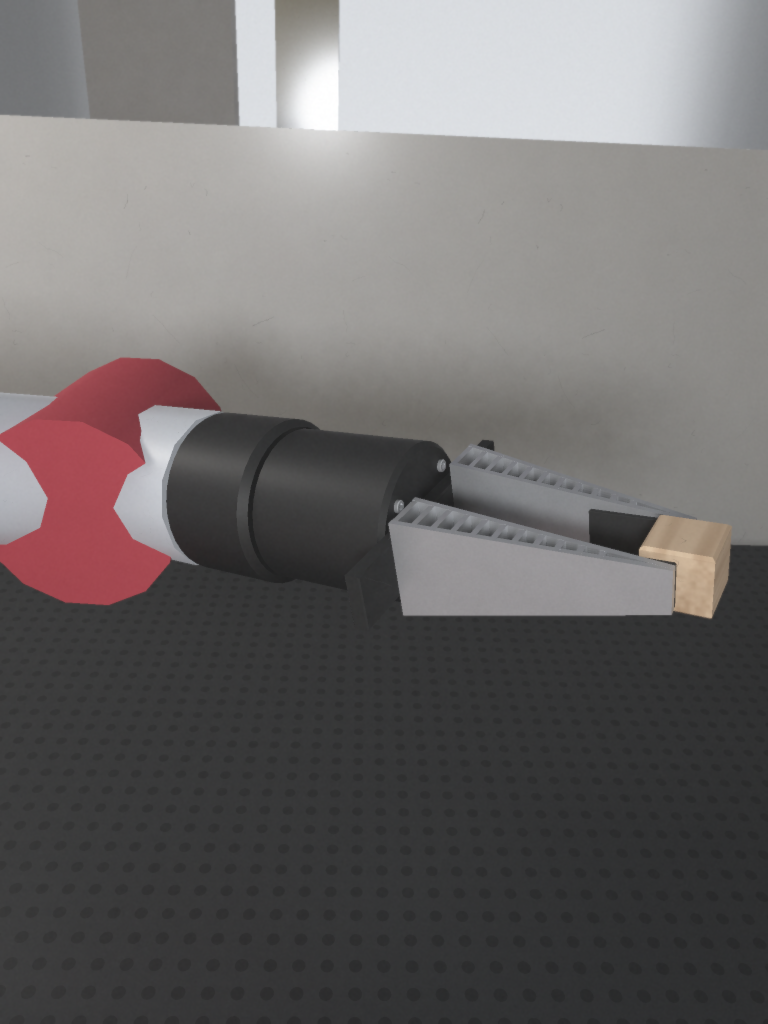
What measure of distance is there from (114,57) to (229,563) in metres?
3.345

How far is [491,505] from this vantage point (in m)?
0.301

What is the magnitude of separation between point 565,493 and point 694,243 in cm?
58.0

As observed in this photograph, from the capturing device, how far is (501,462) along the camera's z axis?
1.002 ft

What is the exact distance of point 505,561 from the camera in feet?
0.852

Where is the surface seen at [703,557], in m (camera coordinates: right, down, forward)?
(0.097, 0.014, 0.239)

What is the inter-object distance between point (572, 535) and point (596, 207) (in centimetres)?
55.0

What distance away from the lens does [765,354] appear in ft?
2.629

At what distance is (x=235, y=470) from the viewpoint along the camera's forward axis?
0.310 meters

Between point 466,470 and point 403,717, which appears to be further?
point 403,717

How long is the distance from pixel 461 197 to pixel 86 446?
515 millimetres

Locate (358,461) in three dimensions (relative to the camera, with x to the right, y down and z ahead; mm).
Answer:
(-9, -19, 292)

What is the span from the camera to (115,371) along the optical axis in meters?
0.395

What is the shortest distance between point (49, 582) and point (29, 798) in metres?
0.227

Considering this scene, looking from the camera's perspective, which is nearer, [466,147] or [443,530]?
[443,530]

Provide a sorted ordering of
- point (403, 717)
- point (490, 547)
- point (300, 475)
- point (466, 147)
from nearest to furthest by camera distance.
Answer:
point (490, 547)
point (300, 475)
point (403, 717)
point (466, 147)

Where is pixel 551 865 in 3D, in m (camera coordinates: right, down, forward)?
(0.103, 0.216, 0.484)

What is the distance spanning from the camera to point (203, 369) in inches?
31.36

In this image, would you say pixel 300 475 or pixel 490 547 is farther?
pixel 300 475

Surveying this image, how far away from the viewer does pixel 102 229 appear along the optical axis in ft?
2.415

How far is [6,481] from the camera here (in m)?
0.335

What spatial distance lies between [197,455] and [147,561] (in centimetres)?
6.4

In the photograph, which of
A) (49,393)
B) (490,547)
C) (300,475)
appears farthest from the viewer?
(49,393)
